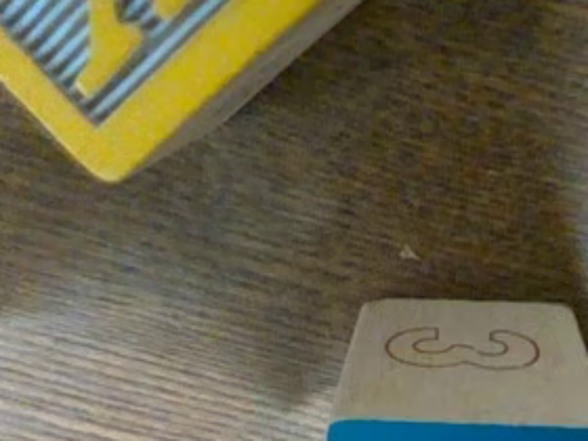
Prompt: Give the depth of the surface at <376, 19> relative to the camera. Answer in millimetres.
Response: 89

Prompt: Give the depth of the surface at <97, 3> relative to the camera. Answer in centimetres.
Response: 6.4

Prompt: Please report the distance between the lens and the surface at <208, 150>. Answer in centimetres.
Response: 10.0

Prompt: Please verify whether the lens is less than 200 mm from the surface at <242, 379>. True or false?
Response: true

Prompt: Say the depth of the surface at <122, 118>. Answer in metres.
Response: 0.066

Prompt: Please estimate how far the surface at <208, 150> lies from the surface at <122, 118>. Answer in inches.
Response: 1.3

